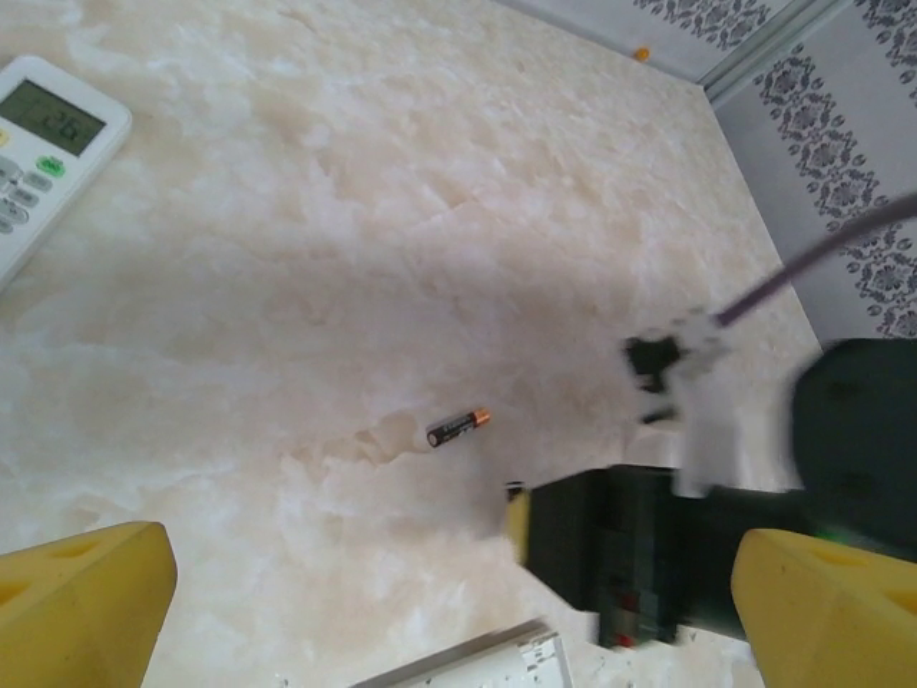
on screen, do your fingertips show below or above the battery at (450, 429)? Below
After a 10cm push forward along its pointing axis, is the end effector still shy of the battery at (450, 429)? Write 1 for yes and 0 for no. 1
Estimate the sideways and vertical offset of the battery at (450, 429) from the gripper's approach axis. Left by 0.1cm / down by 11.5cm
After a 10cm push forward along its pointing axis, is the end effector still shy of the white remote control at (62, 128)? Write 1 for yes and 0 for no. 1
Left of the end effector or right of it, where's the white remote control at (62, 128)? Left
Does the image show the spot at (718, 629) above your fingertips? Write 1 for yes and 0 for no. 0
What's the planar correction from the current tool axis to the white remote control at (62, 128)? Left by 18.9cm / up by 5.0cm
